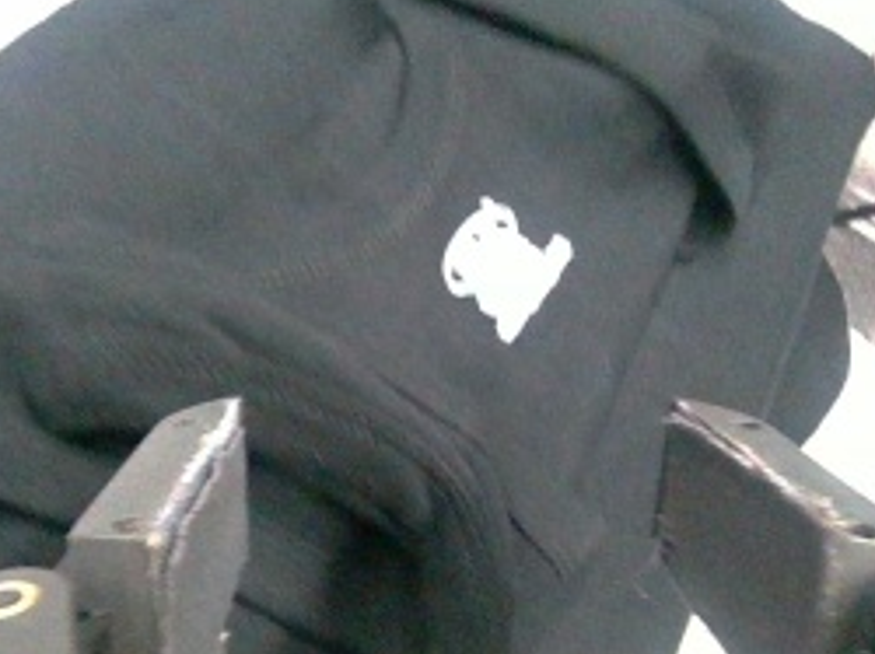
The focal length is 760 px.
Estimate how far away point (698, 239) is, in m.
0.214
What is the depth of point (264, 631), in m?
0.146
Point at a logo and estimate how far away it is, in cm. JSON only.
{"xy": [505, 264], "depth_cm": 19.3}
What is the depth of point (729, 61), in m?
0.211
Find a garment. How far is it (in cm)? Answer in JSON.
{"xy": [173, 211], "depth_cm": 18.1}
